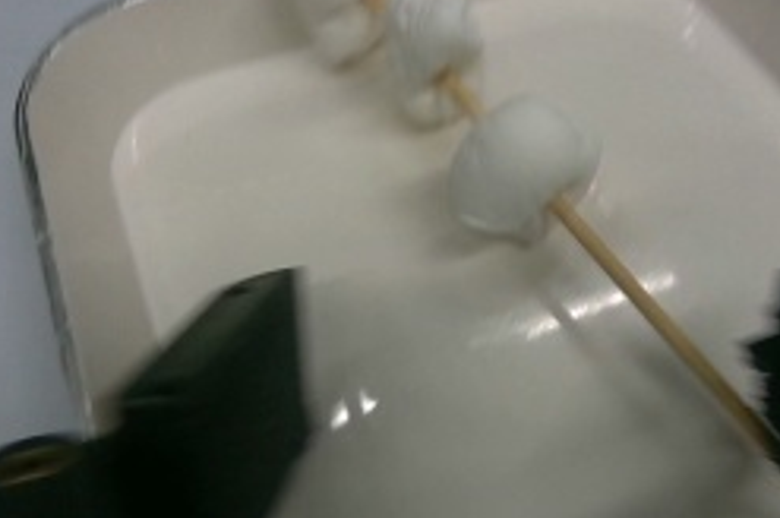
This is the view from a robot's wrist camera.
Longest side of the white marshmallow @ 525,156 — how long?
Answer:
0.9 inches.
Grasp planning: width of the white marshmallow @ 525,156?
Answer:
0.6 inches.
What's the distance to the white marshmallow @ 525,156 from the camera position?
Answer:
4.1 inches.
